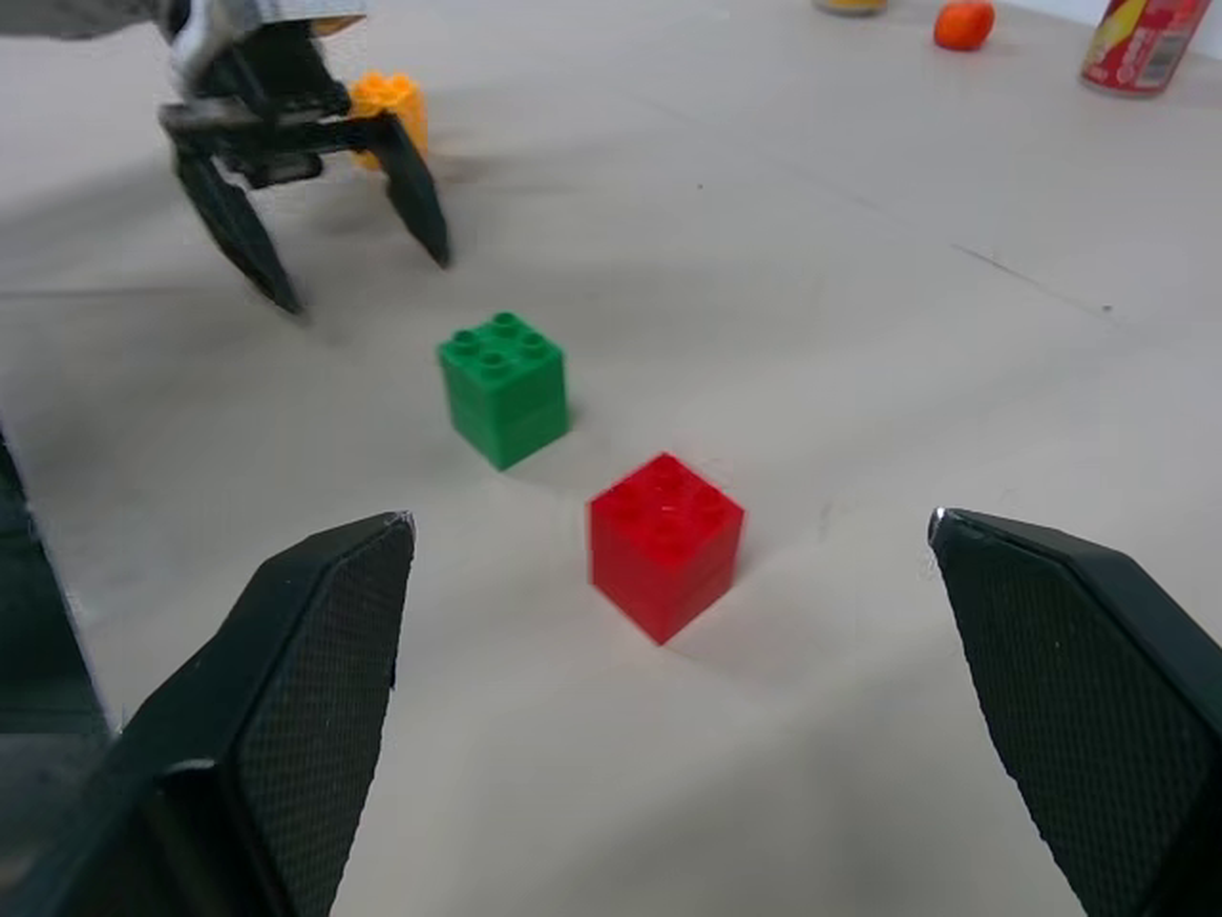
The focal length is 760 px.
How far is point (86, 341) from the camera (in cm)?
30.3
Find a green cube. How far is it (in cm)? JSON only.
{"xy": [503, 371], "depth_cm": 23.4}
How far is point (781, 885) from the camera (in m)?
0.154
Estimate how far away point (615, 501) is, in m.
0.197
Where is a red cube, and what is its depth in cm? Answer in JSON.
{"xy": [663, 526], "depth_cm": 19.1}
